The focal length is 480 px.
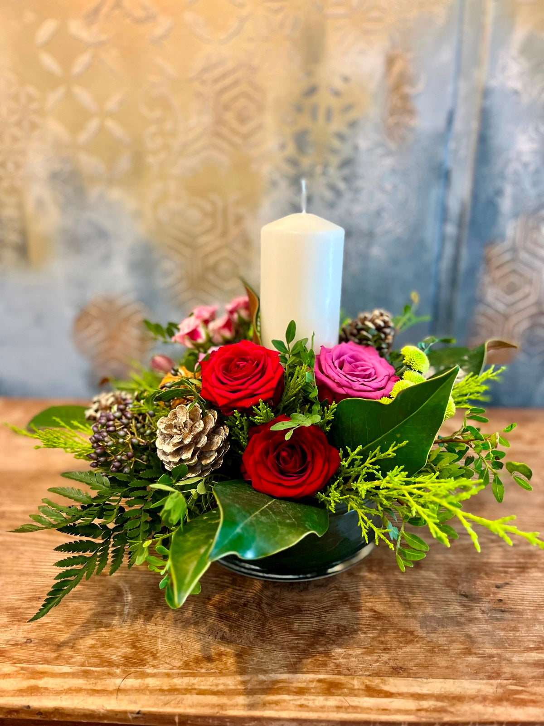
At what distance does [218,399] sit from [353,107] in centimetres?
76

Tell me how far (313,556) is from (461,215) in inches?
32.0

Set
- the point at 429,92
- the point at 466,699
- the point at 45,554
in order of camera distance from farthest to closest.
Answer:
the point at 429,92
the point at 45,554
the point at 466,699

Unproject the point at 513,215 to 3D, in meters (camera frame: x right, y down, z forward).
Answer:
(0.50, -0.31, 1.00)

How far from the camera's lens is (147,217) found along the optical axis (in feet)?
3.34

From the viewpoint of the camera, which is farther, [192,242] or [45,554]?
[192,242]

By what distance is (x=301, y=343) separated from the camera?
49 centimetres

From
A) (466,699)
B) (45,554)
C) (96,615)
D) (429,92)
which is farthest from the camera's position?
(429,92)

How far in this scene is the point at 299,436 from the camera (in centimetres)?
45

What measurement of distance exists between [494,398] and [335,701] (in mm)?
906

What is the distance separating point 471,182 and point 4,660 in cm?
106

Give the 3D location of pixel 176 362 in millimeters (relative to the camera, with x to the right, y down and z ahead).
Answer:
(-145, -1, 733)

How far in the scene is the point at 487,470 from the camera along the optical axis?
47 centimetres

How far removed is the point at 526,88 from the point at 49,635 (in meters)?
1.16

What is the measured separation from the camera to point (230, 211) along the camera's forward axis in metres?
1.01

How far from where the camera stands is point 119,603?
0.48 m

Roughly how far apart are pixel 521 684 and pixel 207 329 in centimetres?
50

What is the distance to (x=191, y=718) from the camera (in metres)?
0.39

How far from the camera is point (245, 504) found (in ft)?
1.28

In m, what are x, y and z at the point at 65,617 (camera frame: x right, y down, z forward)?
(-0.20, 0.25, 0.47)

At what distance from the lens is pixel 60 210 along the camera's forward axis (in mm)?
1021

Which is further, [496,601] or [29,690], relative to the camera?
[496,601]

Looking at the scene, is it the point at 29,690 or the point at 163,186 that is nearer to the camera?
the point at 29,690
